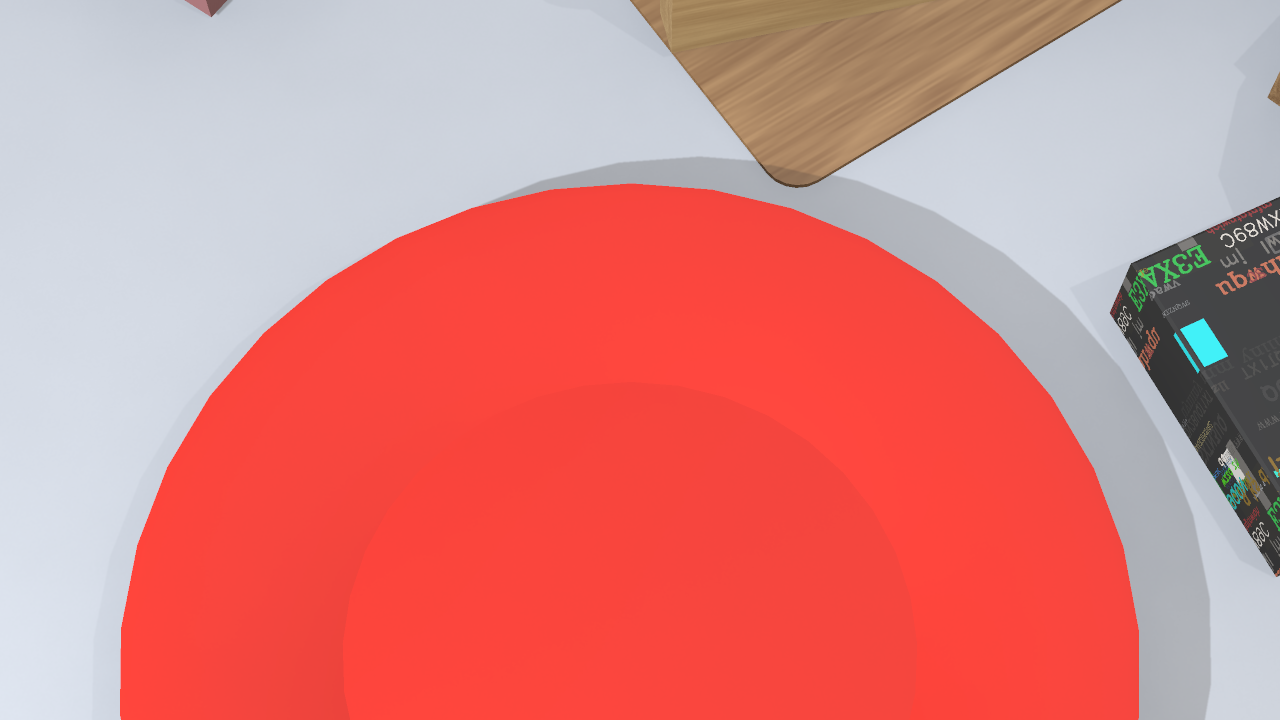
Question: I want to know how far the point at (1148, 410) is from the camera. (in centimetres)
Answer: 58.6 centimetres.

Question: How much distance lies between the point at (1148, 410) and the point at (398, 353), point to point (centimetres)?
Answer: 19.6 centimetres.

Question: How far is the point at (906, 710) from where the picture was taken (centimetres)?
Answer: 54.9 centimetres.

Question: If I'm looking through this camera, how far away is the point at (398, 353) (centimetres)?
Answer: 58.1 centimetres.

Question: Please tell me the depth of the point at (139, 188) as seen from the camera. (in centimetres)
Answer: 61.5 centimetres.

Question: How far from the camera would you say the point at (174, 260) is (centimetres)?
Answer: 60.5 centimetres.

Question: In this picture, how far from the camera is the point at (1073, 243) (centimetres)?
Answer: 60.7 centimetres.

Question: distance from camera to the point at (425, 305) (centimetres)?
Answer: 58.5 centimetres.

